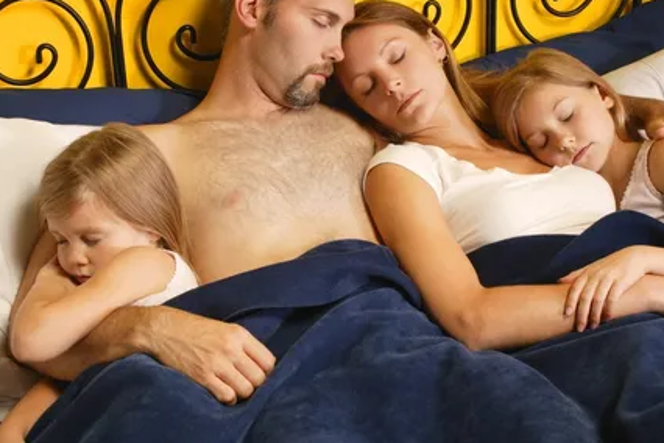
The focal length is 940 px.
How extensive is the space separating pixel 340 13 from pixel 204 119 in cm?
32

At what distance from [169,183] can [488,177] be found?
56cm

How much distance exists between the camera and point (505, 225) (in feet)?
5.31

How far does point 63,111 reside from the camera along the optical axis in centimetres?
172

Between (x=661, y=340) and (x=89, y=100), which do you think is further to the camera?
(x=89, y=100)

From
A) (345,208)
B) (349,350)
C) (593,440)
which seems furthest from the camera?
(345,208)

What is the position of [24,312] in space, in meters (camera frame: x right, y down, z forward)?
(-0.46, 0.14, 1.41)

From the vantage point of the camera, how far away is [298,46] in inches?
67.5

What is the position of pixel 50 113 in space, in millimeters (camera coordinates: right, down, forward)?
(-511, -197, 1714)

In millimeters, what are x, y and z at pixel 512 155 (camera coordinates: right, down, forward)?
(341, -125, 1783)

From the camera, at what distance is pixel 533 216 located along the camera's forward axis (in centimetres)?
164

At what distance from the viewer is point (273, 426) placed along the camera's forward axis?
1.16 meters

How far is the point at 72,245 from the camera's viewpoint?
1.45 meters

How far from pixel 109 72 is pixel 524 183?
864mm

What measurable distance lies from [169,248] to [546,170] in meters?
0.70

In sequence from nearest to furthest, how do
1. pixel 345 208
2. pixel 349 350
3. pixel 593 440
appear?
pixel 593 440 → pixel 349 350 → pixel 345 208

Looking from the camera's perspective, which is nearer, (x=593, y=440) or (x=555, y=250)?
(x=593, y=440)

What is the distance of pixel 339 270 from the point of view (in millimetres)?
1441

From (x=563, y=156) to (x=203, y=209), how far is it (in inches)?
25.8

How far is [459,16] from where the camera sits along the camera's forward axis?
7.07 ft

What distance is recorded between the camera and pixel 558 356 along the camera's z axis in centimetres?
131

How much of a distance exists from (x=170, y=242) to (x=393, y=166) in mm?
405

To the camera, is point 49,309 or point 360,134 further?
point 360,134
